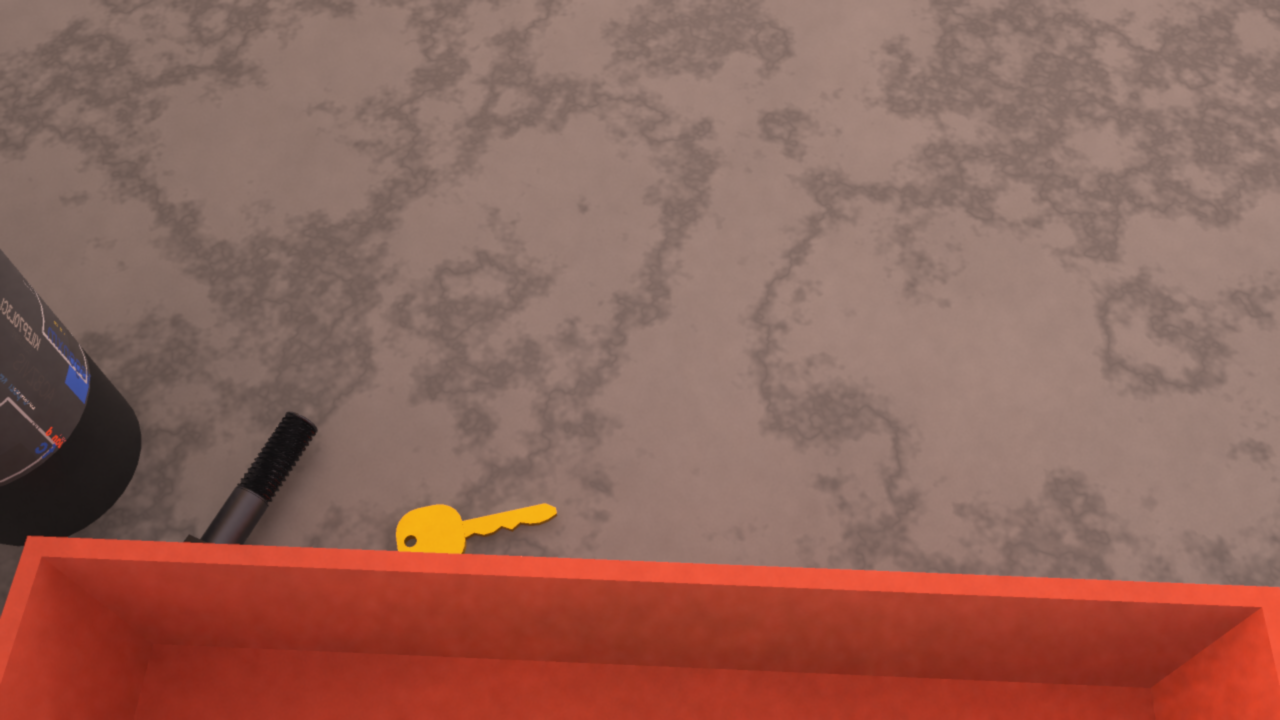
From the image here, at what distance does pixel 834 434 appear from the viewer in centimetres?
38.0

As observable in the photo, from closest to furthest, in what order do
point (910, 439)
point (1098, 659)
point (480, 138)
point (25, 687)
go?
1. point (25, 687)
2. point (1098, 659)
3. point (910, 439)
4. point (480, 138)

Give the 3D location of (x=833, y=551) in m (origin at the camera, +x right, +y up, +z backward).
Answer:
(0.059, -0.059, -0.360)

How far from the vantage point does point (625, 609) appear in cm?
29.6

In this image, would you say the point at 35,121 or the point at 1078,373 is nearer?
the point at 1078,373

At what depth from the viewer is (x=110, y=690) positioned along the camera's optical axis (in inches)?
12.60

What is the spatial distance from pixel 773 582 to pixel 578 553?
3.86 inches

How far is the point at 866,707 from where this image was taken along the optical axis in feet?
1.092

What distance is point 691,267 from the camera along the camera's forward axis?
41.4cm

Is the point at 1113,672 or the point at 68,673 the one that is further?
the point at 1113,672

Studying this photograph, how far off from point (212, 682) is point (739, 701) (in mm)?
153

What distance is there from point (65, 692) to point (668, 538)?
0.559ft

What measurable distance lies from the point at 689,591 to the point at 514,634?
0.062 m

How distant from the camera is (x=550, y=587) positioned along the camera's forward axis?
0.285 metres

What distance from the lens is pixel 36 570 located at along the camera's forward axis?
0.281 meters

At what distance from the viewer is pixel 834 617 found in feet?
0.964

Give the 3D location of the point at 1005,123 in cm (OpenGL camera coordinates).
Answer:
(13.9, 9.0, -44.5)
